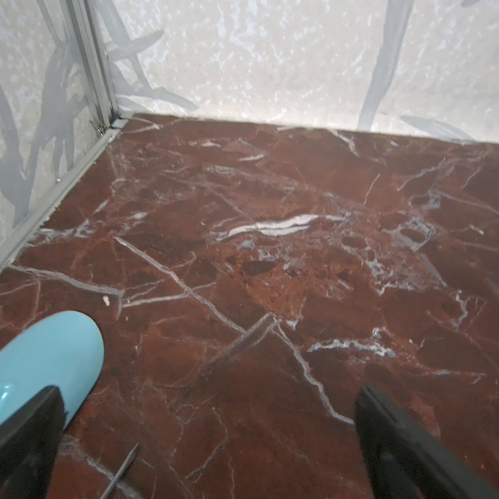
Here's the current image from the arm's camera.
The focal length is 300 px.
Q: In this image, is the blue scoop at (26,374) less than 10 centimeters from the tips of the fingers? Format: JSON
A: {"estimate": false}
